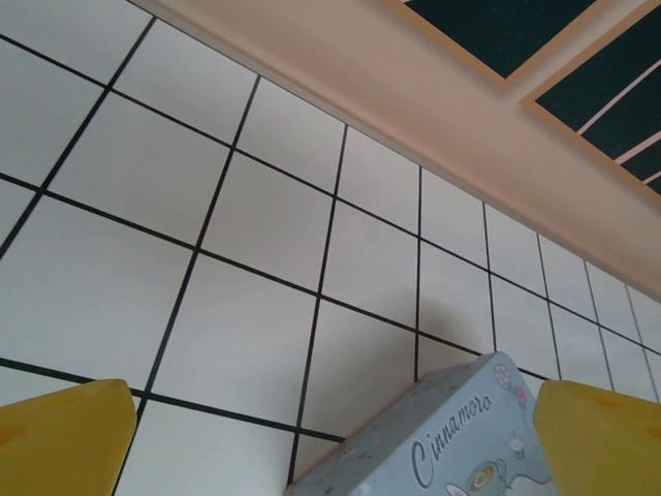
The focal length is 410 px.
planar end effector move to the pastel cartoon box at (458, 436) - Right 7.4 cm and down 13.3 cm.
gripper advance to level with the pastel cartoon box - 9.7 cm.
